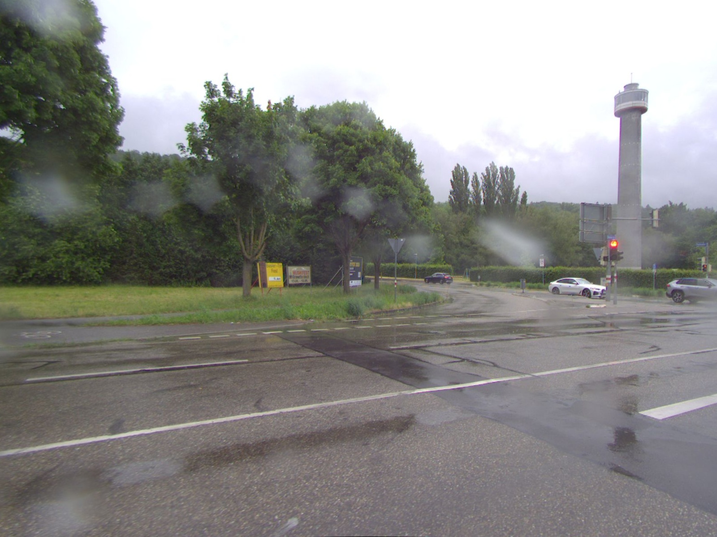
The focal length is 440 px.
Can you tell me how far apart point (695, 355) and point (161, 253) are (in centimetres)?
4384

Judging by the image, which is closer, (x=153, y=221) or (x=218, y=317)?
(x=218, y=317)

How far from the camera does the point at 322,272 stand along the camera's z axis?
51.8 m

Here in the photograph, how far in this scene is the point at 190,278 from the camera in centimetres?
4201

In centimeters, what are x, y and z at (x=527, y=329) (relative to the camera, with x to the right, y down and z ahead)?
(459, 158, 1180)

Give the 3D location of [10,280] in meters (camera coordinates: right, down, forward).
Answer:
(-27.16, 0.91, 35.39)

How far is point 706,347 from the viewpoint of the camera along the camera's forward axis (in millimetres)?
8903

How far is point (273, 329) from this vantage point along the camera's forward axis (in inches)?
577

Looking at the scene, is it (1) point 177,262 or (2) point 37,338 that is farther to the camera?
(1) point 177,262

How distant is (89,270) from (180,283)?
713 centimetres

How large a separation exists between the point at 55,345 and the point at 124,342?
1.52 metres

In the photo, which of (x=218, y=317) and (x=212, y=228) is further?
(x=212, y=228)

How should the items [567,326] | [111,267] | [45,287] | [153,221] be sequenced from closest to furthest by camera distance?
1. [567,326]
2. [45,287]
3. [111,267]
4. [153,221]

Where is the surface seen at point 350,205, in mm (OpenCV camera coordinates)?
(-431, -3313, 24014)

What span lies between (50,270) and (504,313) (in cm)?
3804

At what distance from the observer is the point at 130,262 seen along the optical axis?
39.7m

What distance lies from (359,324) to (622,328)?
335 inches

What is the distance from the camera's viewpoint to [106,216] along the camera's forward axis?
39737mm

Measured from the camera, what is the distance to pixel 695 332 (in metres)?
11.2

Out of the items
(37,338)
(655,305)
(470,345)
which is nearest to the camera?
(470,345)

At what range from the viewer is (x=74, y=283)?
34885 mm

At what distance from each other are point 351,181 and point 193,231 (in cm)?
958

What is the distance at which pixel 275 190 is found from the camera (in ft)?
71.7
